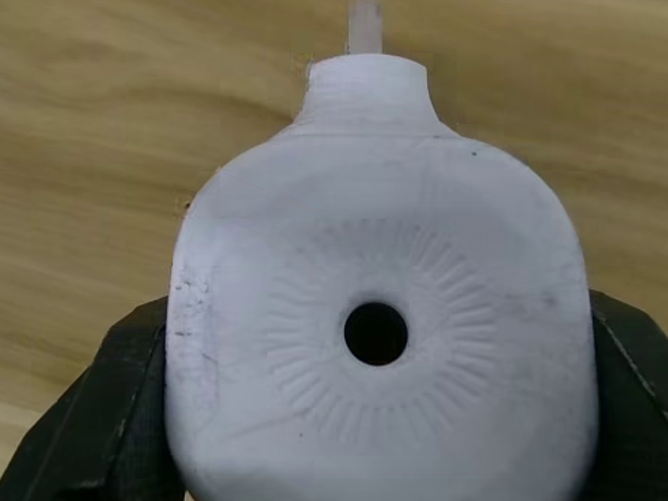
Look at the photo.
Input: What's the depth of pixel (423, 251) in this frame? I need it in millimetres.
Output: roughly 74 mm
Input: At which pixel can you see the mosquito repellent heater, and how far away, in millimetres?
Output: (376, 331), 77 mm
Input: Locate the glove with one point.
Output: I'd need a view that shows the glove, and this one doesn't.
